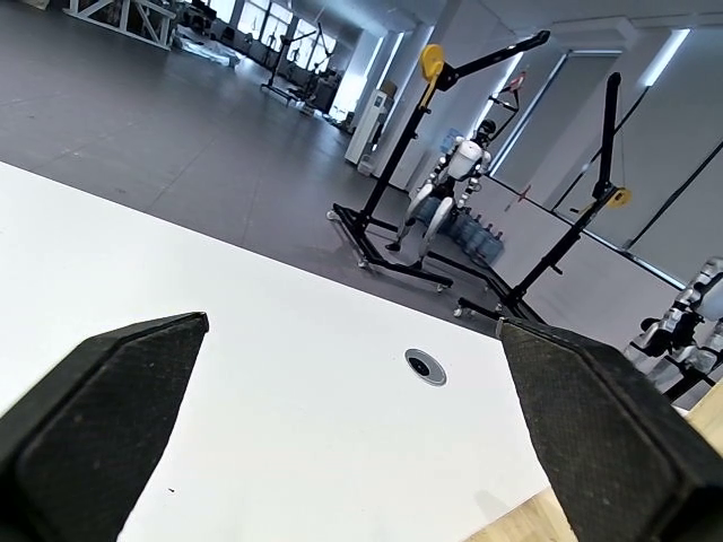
> Is the distance from the camera to the point at column 550, row 340 smaller than the distance from the camera to the point at column 358, row 427?
Yes
> does the point at column 329, row 413 sit further than 50 centimeters away from the lens
No
> For this image, determine the depth of the point at column 267, row 504.
20.8 centimeters
